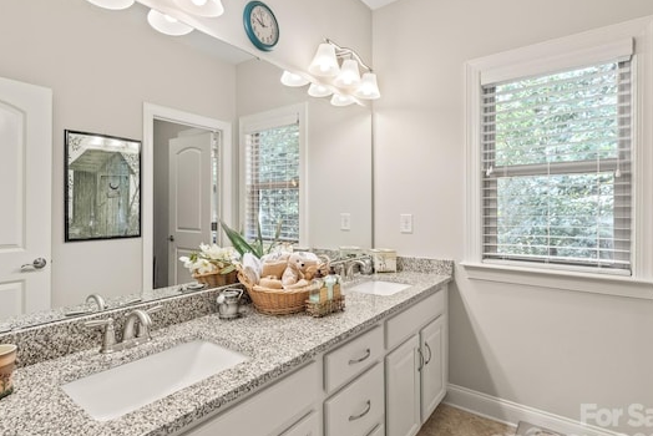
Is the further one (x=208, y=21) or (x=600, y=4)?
(x=600, y=4)

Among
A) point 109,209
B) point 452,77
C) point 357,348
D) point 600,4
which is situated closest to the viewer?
point 109,209

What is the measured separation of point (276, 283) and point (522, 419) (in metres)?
1.70

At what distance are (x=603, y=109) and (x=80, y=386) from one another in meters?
2.44

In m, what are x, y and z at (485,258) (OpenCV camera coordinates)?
(0.96, 0.24, 2.22)

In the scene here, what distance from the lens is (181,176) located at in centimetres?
132

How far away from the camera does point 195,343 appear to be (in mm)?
1197

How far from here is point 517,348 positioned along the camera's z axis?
2106 millimetres

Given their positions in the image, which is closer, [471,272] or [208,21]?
[208,21]

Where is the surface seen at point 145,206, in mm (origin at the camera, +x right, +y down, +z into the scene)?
(-633, -42, 1211)

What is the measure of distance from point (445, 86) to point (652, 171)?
1.13 m

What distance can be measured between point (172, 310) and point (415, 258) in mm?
1601

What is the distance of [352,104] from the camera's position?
2.39 metres

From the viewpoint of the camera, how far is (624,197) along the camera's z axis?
182 centimetres

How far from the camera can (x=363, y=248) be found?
96.2 inches

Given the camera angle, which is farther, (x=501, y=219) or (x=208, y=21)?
(x=501, y=219)

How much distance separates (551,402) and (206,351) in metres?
1.92

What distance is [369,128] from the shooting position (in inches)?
100

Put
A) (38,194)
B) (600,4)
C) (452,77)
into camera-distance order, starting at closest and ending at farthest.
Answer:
(38,194), (600,4), (452,77)

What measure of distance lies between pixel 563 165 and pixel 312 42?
1.53 meters

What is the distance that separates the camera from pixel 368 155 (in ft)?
8.31

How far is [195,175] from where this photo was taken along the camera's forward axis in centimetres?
138

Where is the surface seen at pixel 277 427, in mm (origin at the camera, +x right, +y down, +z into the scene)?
(-141, 592, 1013)
